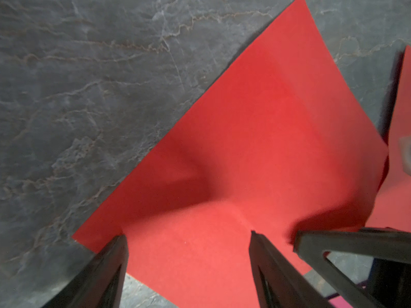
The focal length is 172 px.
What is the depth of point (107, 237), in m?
0.093
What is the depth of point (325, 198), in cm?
15.1
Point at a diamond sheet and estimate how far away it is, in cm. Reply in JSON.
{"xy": [243, 149], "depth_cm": 11.9}
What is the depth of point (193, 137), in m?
0.105
